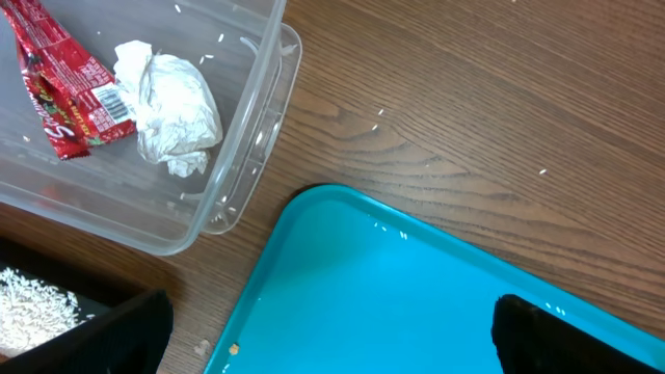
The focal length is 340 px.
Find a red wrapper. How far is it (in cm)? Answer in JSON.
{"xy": [70, 83], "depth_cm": 23.9}
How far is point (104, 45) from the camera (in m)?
0.284
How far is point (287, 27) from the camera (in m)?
0.293
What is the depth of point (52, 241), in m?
0.296
